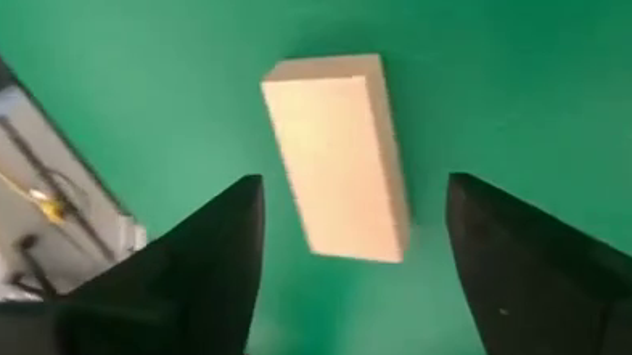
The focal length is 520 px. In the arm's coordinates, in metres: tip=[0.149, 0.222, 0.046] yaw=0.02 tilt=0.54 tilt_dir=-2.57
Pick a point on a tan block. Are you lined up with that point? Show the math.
Tan block: pixel (336, 155)
Going straight down, the gripper lands at: (415, 88)
Error right in the image ~ -0.016 m
Error up in the image ~ -0.020 m
Image right, in the arm's axes = (cos(yaw), sin(yaw)) = (cos(0.02), sin(0.02)) = (1.000, 0.020)
Image up, in the arm's axes = (-sin(yaw), cos(yaw)) = (-0.020, 1.000)
Move = error right * image right + error up * image up = -0.016 * (1.000, 0.020) + (-0.020) * (-0.020, 1.000) = (-0.016, -0.020) m
Target = tip + move = (0.149, 0.222) + (-0.016, -0.020) = (0.133, 0.202) m
Distance to move = sqrt((-0.016)**2 + (-0.020)**2) = 0.026 m
Lined up (within 0.02 m)? 0.026 >= 0.02, so no
